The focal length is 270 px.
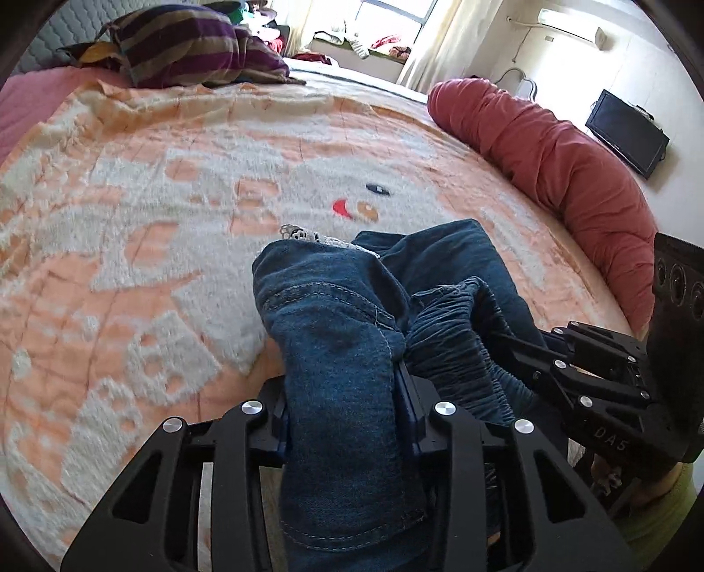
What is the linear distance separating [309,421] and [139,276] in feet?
0.562

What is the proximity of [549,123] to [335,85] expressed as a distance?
29.42 inches

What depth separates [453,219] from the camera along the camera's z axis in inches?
13.72

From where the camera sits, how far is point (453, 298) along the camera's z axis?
12.5cm

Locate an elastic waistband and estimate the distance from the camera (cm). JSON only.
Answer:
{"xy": [453, 335], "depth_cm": 11.7}

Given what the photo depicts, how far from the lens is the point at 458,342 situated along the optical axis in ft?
0.381

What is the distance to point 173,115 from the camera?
1.015 ft

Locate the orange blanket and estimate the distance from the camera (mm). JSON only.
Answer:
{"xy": [154, 220], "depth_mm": 192}

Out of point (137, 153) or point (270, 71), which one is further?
point (270, 71)

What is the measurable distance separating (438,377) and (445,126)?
36.65 inches

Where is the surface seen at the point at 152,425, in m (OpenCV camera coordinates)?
(-0.105, 0.072, 0.102)

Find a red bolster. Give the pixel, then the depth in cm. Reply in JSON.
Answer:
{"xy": [550, 167], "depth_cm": 53.0}

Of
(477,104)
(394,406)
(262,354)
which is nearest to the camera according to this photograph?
(394,406)

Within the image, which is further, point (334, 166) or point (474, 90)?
point (474, 90)

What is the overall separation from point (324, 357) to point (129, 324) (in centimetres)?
14.1

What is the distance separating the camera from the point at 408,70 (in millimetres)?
2086

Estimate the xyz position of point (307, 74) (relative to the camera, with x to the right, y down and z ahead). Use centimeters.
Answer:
(-17.0, -88.5, 83.8)

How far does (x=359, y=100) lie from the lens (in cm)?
55.6

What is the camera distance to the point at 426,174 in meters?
0.431

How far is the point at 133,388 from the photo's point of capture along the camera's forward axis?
109 millimetres
